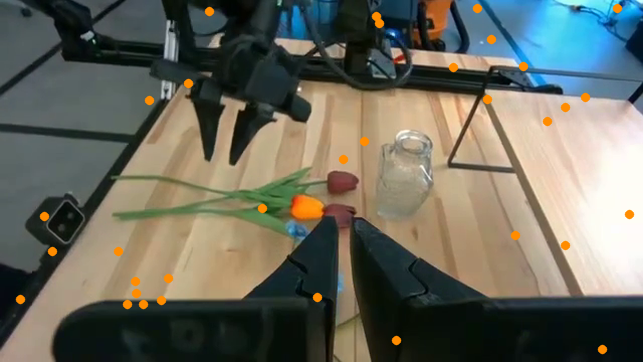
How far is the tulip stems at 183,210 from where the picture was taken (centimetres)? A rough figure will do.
46
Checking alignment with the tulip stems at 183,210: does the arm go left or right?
left
